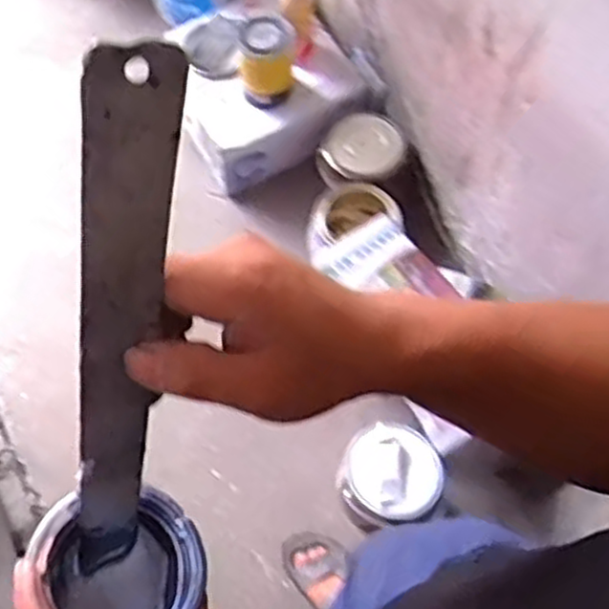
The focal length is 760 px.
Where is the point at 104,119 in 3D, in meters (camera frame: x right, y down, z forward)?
(-0.060, -0.055, 0.228)

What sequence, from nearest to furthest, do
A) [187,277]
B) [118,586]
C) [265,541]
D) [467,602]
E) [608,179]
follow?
[187,277] < [608,179] < [467,602] < [118,586] < [265,541]

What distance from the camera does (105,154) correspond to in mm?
236

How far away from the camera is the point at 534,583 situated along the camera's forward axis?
1.123ft

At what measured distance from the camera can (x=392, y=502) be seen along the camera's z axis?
1243 mm

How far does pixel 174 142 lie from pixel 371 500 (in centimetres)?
108.1

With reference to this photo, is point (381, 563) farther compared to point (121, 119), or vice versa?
point (381, 563)

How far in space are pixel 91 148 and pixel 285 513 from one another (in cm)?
122.2

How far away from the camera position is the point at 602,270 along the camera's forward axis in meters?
0.38

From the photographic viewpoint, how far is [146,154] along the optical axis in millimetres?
242

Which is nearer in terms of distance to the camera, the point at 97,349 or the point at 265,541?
the point at 97,349

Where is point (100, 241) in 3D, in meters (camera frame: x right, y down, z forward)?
(-0.070, -0.022, 0.259)

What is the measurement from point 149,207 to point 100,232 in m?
0.02

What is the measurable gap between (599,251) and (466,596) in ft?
0.59

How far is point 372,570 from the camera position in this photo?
907mm

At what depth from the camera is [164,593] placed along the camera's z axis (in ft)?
1.36

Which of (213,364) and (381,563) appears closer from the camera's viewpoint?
(213,364)

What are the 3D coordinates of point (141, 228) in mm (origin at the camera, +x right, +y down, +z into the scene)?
(-57, -26, 263)

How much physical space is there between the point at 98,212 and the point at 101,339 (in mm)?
62

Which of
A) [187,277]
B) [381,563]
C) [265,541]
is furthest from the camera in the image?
[265,541]

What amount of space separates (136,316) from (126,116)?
0.09 meters

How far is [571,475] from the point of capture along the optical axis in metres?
0.41

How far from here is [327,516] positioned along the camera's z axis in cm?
138.8
